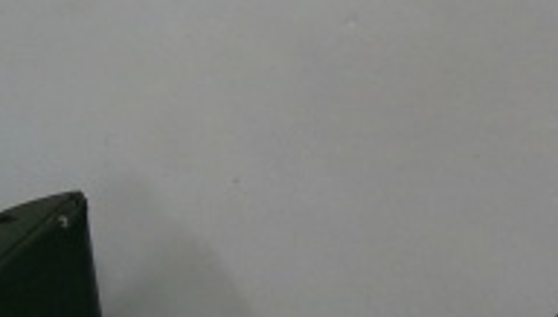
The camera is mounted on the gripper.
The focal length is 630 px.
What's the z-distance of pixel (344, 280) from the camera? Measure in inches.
3.8
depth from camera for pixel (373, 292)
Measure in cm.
9.6
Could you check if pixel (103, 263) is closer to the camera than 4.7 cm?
no
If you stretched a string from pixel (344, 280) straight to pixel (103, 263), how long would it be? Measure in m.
0.039
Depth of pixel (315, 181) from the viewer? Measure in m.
0.106
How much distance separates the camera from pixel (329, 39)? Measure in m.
0.120
